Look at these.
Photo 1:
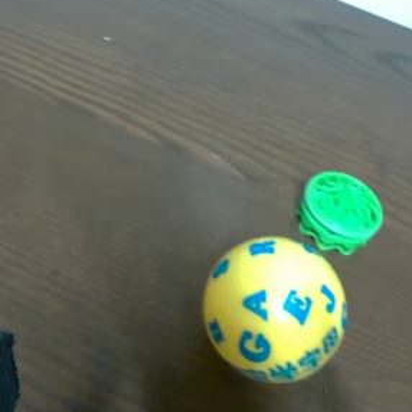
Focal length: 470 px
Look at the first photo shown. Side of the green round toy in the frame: right.
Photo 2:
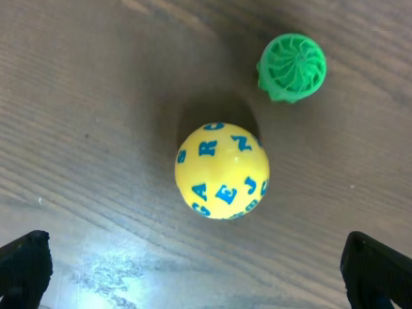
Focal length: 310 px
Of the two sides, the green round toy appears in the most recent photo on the right.
